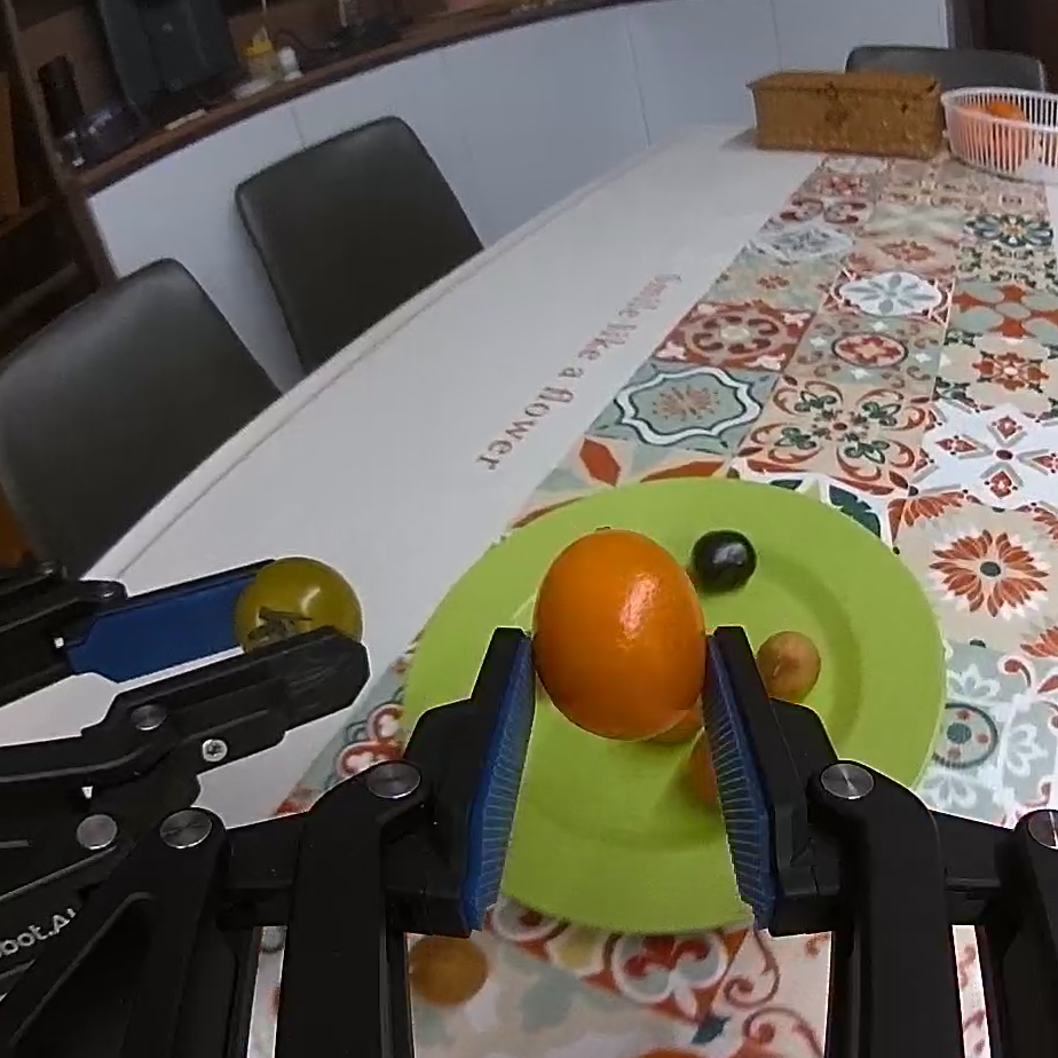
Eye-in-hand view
| depth at the green plate at (609, 838) | 22.7 cm |
| the orange at (616, 631) grip opening | 2.9 cm |
| shallower of the brown fruit at (788, 657) and the wicker box at (800, 109) | The brown fruit |
